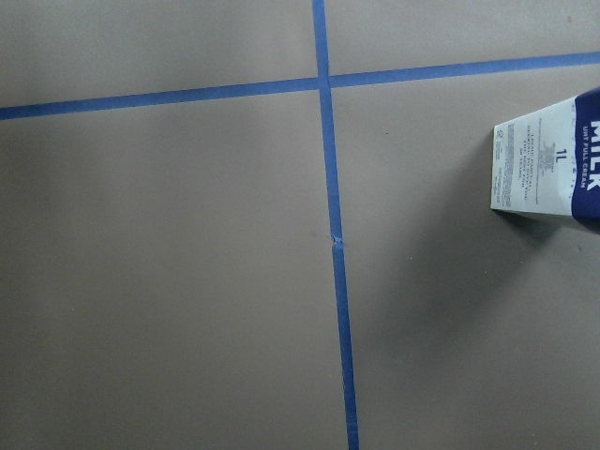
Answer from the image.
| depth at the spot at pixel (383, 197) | 37 centimeters. |
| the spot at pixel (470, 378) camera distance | 38 centimeters. |
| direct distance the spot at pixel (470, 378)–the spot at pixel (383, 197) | 18 centimeters. |
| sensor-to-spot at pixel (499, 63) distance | 36 centimeters. |
